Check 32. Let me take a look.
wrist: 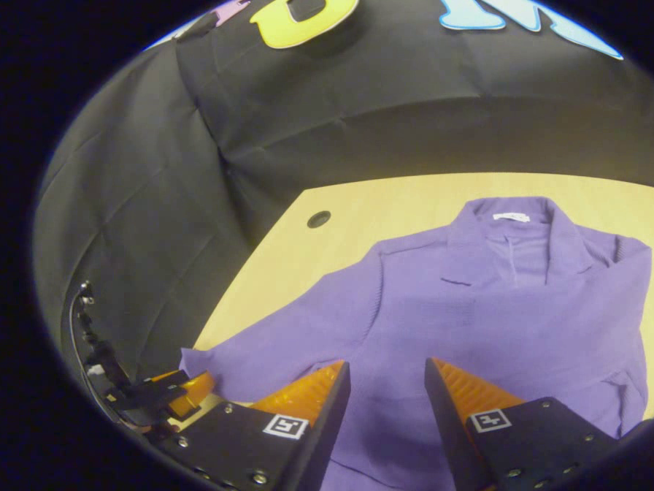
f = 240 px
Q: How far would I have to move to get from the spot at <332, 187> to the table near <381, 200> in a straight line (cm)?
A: I get 17.7 cm.
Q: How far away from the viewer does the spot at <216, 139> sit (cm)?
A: Roughly 66.7 cm from the viewpoint.
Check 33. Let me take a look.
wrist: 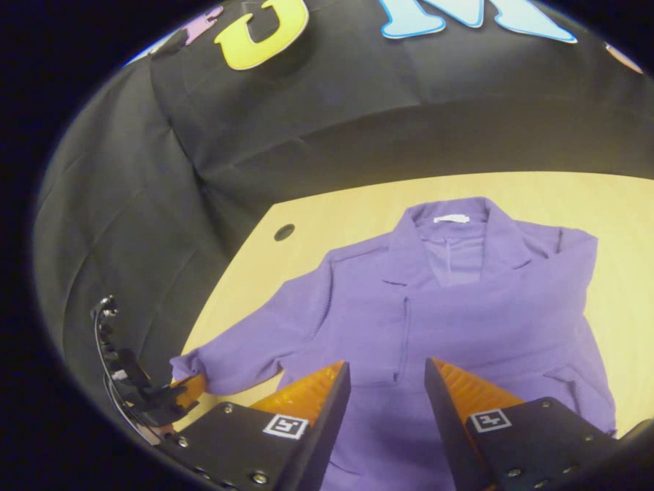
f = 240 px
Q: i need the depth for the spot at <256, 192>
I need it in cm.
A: Its depth is about 70.7 cm.
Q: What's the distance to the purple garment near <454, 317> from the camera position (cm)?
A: Looks like 20.0 cm.
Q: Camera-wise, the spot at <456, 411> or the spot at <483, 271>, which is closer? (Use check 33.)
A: The spot at <456, 411> is nearer.
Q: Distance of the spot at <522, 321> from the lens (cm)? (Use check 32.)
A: Close to 14.6 cm.
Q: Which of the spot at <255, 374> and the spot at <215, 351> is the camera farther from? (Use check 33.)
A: The spot at <215, 351> lies farther out.
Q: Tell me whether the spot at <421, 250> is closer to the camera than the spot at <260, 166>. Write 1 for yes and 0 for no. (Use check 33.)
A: 1
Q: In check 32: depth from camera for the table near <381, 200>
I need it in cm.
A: Roughly 44.2 cm.
